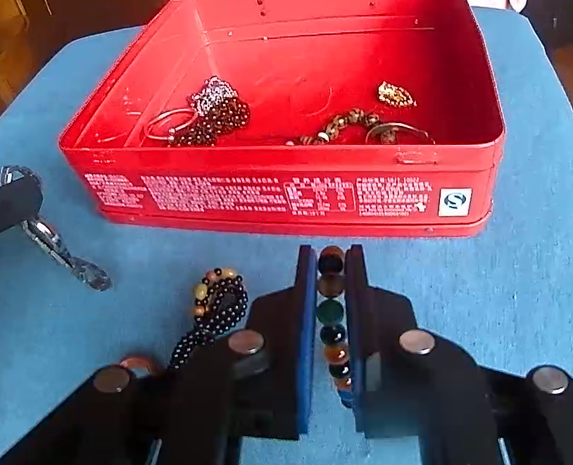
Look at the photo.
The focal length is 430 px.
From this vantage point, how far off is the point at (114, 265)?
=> 10.1 in
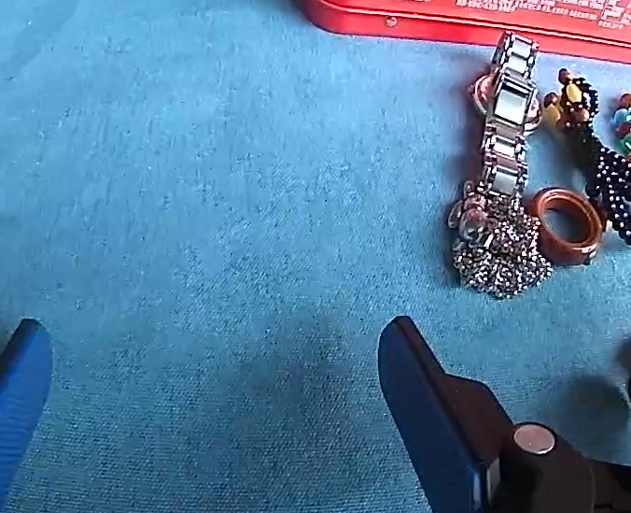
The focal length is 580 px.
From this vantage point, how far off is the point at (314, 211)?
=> 6.8 in
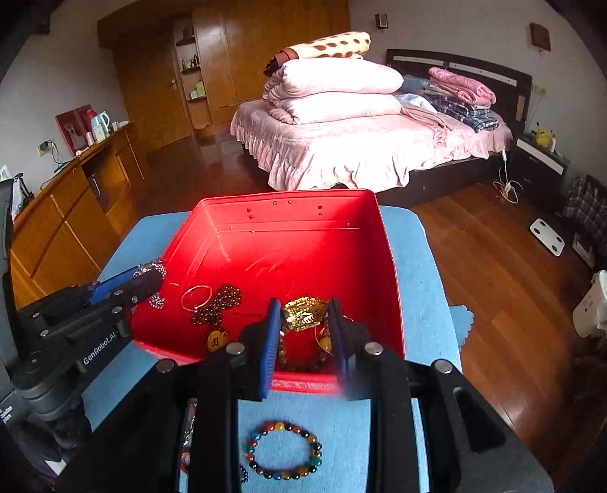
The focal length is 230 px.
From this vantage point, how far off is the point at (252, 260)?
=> 12.3 in
